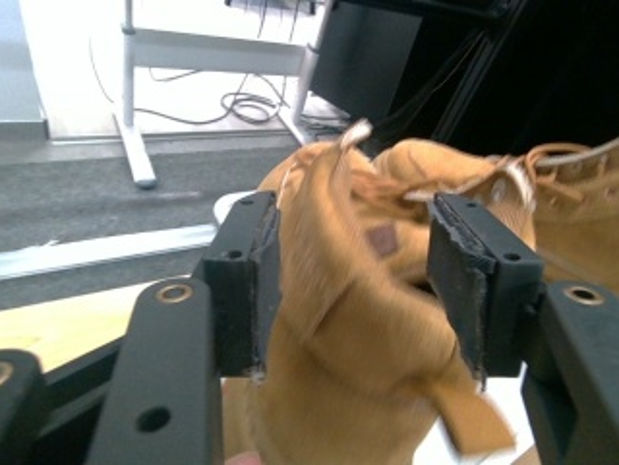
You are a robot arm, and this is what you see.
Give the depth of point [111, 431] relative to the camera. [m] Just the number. 0.049
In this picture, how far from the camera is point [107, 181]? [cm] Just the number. 144.6
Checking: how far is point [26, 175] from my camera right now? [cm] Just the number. 135.9
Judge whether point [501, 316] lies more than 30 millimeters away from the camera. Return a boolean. true
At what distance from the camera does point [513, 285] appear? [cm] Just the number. 7.6
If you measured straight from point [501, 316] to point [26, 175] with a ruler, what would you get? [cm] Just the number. 159.5
